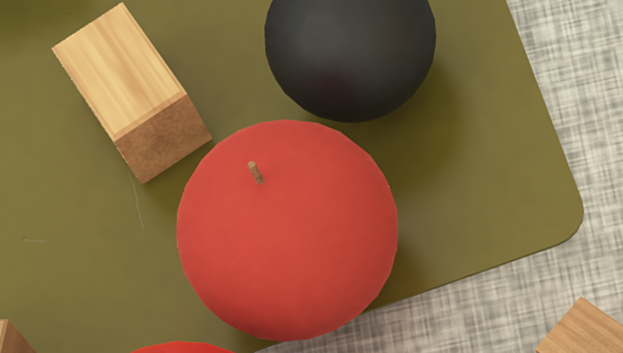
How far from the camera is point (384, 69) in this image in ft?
2.252

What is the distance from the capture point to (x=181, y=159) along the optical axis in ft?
2.412

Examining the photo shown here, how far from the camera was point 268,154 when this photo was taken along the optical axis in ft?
2.143

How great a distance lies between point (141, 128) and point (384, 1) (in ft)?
0.304

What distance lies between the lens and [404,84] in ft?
2.279

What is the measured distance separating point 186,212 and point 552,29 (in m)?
0.150

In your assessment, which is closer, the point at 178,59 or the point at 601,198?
the point at 601,198

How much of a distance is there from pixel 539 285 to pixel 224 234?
0.347ft

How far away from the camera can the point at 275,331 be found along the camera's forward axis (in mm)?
659

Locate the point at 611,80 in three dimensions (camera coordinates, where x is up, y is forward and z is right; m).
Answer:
(0.032, 0.712, 0.099)

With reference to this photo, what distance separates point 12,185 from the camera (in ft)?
2.457

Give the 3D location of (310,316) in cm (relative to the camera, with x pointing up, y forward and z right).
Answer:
(-4.2, 65.3, 0.0)

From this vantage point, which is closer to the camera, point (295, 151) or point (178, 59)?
point (295, 151)

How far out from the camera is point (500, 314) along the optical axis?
0.680 meters

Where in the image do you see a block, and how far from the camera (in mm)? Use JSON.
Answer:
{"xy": [132, 93], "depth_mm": 715}

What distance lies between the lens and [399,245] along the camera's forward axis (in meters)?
0.700

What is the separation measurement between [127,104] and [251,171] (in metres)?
0.087

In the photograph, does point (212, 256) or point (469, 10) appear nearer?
point (212, 256)
